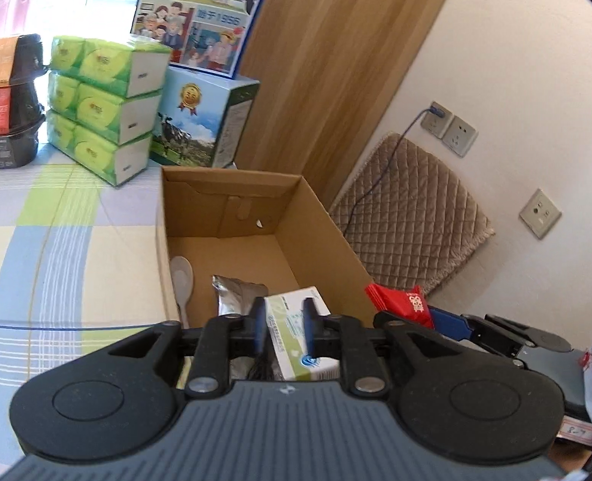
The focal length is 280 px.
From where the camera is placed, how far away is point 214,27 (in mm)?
367

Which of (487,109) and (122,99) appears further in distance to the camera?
(487,109)

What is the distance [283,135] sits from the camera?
2.371 feet

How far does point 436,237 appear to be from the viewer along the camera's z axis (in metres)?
0.633

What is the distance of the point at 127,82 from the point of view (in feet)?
1.006

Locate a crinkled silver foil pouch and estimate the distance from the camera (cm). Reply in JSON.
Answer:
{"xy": [237, 292], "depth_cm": 32.3}

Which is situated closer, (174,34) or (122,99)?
(122,99)

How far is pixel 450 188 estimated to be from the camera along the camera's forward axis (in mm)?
609

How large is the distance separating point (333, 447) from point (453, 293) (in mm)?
754

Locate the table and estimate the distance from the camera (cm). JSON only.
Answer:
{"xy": [64, 240], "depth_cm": 31.3}

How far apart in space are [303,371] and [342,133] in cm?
73.1

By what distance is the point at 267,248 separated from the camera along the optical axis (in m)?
0.473

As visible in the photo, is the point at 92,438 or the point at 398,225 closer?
the point at 92,438

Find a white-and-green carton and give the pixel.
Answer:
(296, 327)

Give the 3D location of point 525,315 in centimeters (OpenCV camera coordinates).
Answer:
(54.8, 18.1, 49.5)

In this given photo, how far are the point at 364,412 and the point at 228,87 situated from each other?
46.9cm

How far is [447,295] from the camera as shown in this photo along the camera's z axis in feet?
2.224

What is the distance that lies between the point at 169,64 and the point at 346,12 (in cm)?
43.0

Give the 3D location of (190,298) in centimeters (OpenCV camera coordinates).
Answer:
(-13.8, 7.7, 34.9)

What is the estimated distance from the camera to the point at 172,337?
0.083 meters
